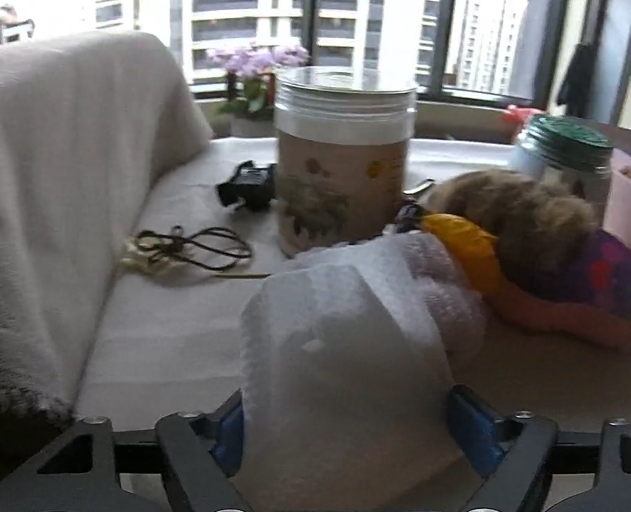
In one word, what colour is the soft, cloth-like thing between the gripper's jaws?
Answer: White
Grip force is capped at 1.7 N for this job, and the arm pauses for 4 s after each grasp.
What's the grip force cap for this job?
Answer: 1.7 N
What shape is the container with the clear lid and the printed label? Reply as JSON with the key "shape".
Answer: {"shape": "cylinder"}
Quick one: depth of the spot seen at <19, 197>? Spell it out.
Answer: thirteen centimetres
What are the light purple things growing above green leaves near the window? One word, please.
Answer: Flowers
